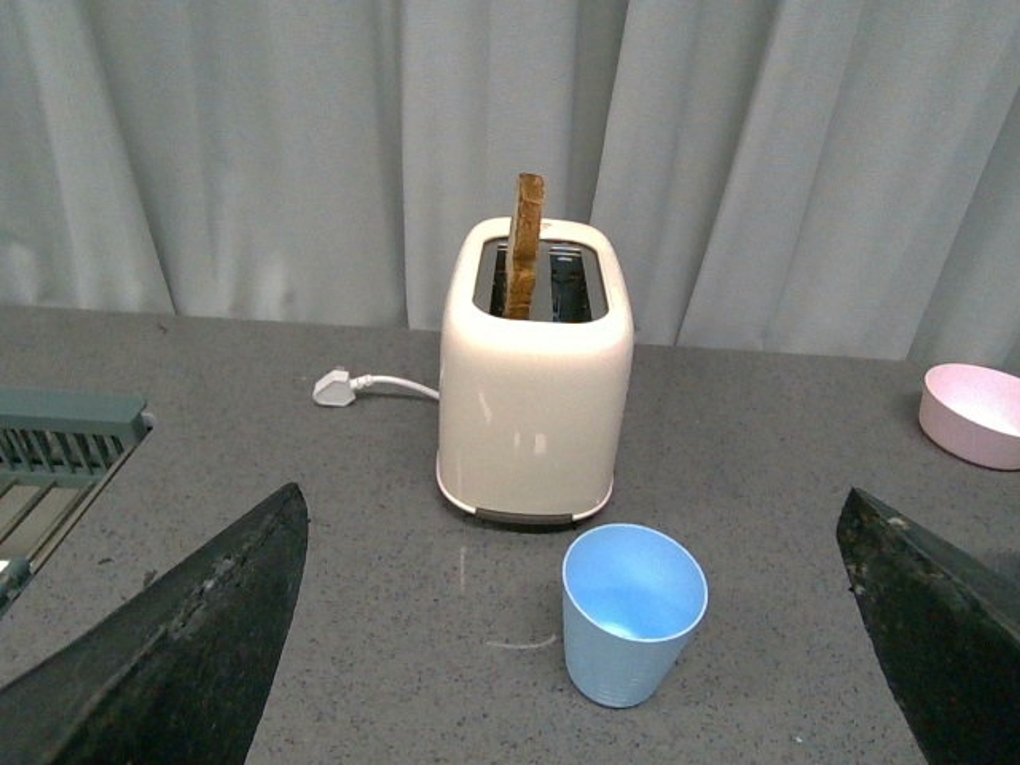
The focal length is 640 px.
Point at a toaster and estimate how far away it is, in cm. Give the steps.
Location: (533, 389)
Endpoints: (441, 366), (629, 377)
Size in pixels = √((629 - 441)² + (377 - 366)²) = 188 px
Physical size ≈ 12.6 cm
Distance = focal length × physical size / size in pixels = 640 × 12.6 / 188 = 42.9 cm
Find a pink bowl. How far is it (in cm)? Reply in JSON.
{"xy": [990, 429], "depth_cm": 55.3}
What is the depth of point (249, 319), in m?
0.744
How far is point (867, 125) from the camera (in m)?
0.589
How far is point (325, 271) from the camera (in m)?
0.710
